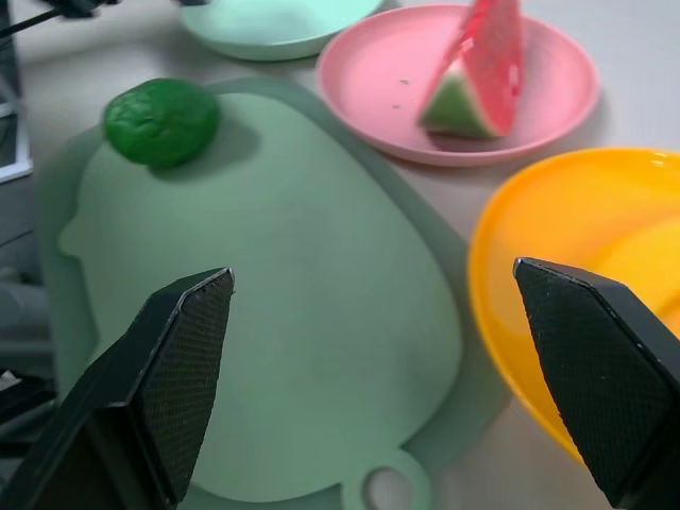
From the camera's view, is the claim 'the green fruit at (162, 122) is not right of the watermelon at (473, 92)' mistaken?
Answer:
no
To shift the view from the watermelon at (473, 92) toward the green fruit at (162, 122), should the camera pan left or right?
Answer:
left
